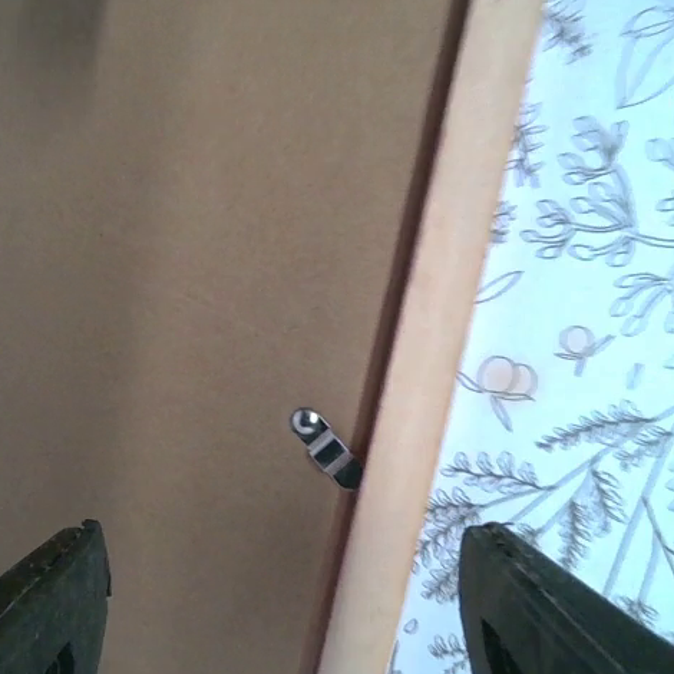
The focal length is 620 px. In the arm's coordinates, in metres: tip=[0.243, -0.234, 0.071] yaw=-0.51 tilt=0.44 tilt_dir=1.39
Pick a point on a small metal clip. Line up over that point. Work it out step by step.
Small metal clip: at (331, 458)
Spot straight below the gripper: (316, 473)
Gap right in the picture ≈ 0.003 m
Gap up in the picture ≈ 0.004 m
Picture right, in the arm's axes = (cos(yaw), sin(yaw)) = (cos(-0.51), sin(-0.51)) = (0.873, -0.488)
Picture up, in the arm's axes = (-sin(yaw), cos(yaw)) = (0.488, 0.873)
Move = gap right × picture right + gap up × picture up = 0.003 × (0.873, -0.488) + 0.004 × (0.488, 0.873) = (0.005, 0.002) m
New position = tip + move = (0.243, -0.234) + (0.005, 0.002) = (0.248, -0.232) m
Distance to move = √(0.005² + 0.002²) = 0.005 m
Lined up before the move (within 0.02 m)? 0.005 < 0.02, so yes
